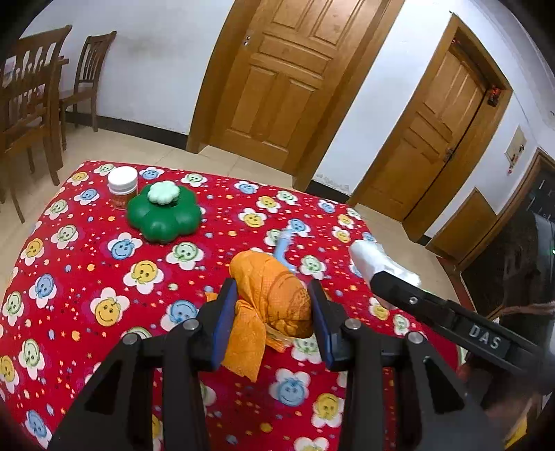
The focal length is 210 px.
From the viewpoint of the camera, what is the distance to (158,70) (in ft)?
3.405

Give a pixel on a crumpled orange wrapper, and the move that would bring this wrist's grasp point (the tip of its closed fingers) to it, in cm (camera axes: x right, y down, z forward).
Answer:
(273, 301), offset (0.0, 0.2, -2.6)

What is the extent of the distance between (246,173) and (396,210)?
1548 millimetres

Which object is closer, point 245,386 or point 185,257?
point 245,386

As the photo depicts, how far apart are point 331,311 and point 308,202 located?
31.7 cm

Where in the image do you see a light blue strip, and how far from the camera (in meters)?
(283, 248), 0.254 meters

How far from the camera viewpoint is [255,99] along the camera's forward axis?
138.1 cm

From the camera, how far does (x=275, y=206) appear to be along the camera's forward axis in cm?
33.9

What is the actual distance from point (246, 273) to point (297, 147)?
164.5cm

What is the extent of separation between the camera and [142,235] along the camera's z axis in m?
0.210

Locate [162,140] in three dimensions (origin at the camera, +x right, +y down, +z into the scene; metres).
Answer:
(-0.886, -0.702, 1.411)

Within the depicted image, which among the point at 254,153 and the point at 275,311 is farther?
the point at 254,153

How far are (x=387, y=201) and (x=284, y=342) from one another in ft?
6.783

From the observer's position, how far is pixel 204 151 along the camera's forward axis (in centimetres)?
155.4

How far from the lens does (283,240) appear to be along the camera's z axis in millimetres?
263

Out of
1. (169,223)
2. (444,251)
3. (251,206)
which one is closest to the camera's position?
(169,223)

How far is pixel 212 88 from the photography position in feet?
3.915

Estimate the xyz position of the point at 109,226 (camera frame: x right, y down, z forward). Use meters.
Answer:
(-0.196, -0.004, 0.196)

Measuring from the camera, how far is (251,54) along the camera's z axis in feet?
3.770
